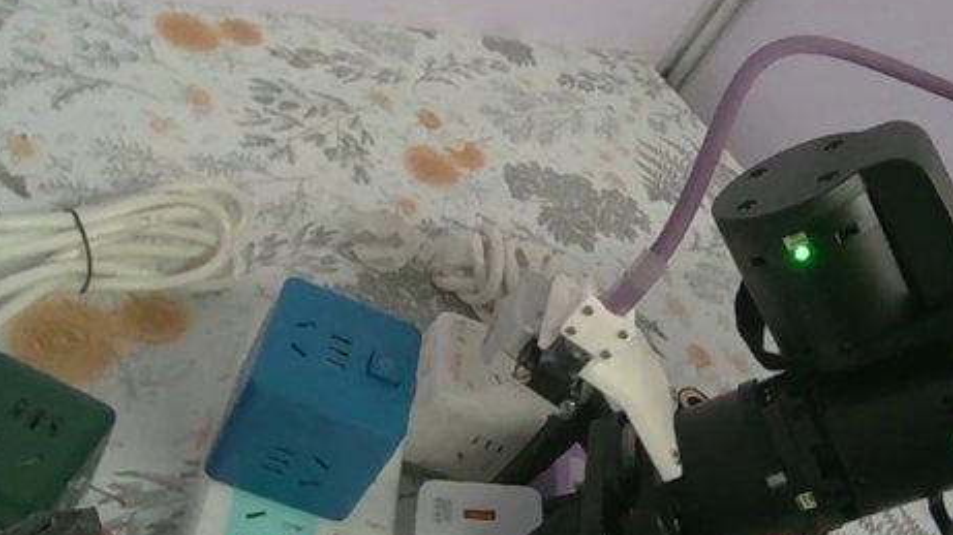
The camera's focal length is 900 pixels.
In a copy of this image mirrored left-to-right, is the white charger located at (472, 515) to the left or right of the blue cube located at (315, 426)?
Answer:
Left.
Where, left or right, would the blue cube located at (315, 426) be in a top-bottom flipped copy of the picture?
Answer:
Left.
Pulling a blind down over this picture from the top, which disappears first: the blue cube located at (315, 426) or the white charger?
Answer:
The blue cube.
